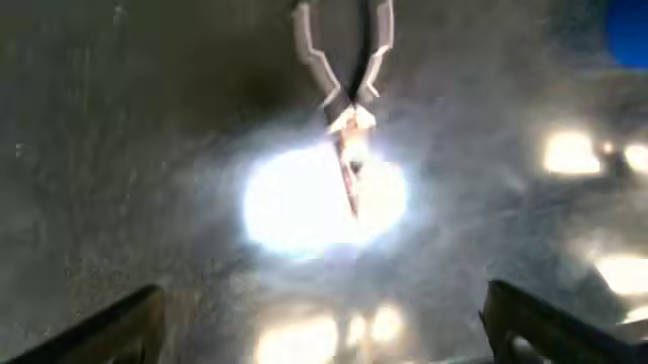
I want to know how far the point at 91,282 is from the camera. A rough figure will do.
around 214 mm

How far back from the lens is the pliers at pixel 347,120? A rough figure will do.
around 215 mm

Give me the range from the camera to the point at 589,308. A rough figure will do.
around 307 mm

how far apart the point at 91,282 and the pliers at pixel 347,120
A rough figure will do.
around 199 mm

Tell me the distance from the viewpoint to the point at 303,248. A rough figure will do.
around 235 mm

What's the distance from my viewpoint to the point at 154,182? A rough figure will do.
around 206 mm

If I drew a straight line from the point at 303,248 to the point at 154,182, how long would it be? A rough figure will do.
around 108 mm

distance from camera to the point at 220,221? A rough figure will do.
around 219 mm

